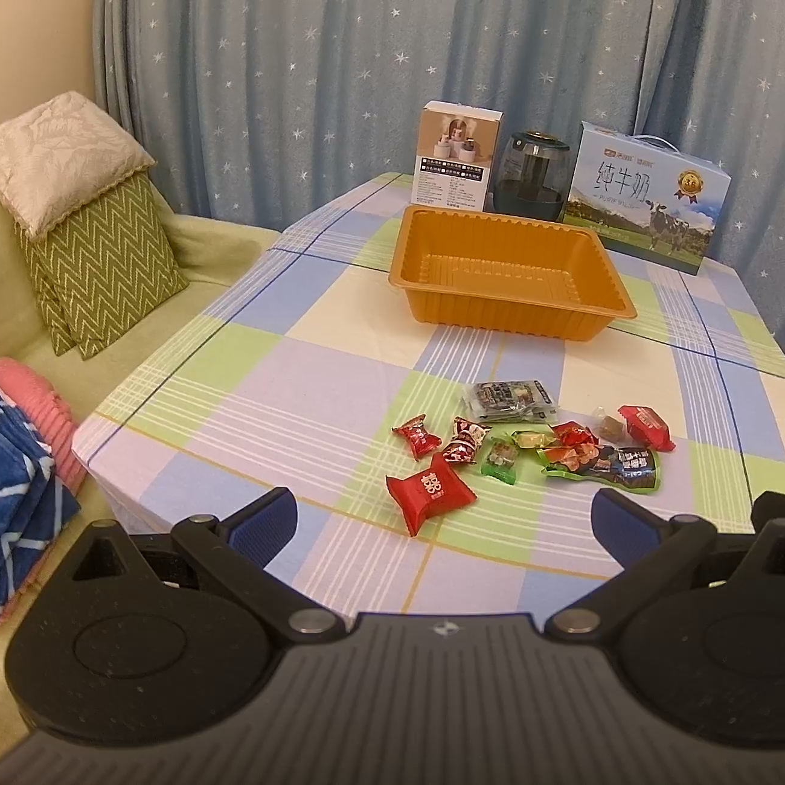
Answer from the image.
If you widened the canvas to add room next to the dark red candy near x=466, y=444 on the side away from the long green pouch, which edge would you extend, left or right?
Answer: left
Would the dark red candy near x=466, y=444 have to shift right in the image to move horizontally toward the long green pouch?
Answer: yes
